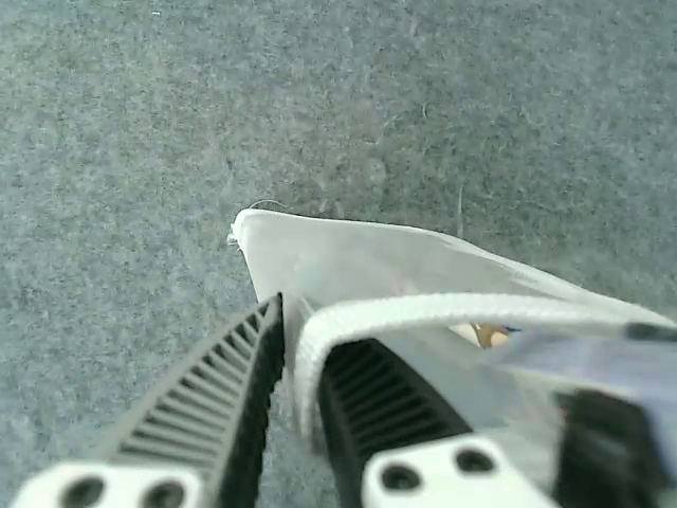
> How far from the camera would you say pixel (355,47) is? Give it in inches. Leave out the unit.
11.9
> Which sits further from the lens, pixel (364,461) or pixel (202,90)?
pixel (202,90)
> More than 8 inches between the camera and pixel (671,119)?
Yep
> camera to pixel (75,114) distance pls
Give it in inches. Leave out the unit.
11.2
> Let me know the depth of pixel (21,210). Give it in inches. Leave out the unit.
10.9
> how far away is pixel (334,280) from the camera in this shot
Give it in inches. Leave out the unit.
10.3
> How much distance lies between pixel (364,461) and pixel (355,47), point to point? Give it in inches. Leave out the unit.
10.9
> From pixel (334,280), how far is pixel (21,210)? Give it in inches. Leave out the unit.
7.4
